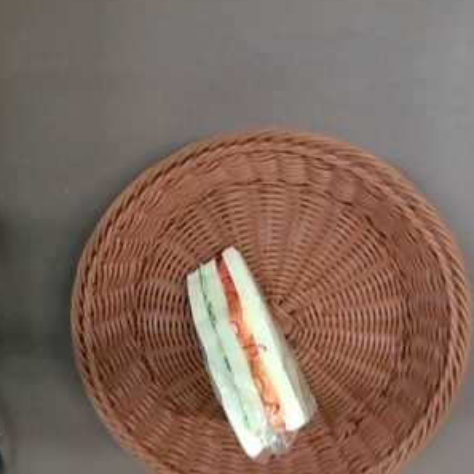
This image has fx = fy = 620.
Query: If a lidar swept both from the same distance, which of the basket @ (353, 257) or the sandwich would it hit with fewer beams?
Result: The sandwich.
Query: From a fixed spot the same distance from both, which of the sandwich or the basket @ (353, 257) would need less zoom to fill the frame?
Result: The basket.
